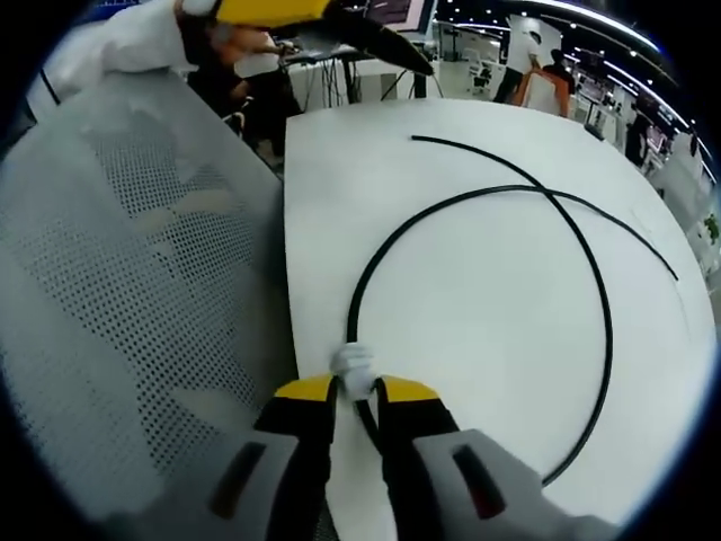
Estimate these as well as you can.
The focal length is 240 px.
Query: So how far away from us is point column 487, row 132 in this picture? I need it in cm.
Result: About 30.8 centimetres.
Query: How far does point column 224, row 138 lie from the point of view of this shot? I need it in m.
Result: It's 0.191 metres away.
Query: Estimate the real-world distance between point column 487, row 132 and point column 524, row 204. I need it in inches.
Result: ~8.0 inches
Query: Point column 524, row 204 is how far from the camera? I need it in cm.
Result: 19.9 centimetres from the camera.
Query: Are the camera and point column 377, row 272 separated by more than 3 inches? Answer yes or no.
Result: yes
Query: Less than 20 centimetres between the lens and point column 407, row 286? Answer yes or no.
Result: yes
